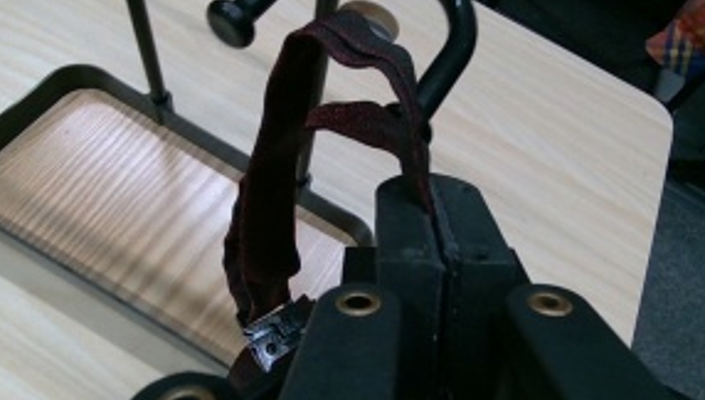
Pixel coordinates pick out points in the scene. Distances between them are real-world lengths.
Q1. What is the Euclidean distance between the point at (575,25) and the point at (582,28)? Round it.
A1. About 2 cm.

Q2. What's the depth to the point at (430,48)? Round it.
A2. 40 cm or so.

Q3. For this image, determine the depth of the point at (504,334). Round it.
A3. The depth is 7 cm.

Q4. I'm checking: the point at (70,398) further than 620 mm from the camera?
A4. no

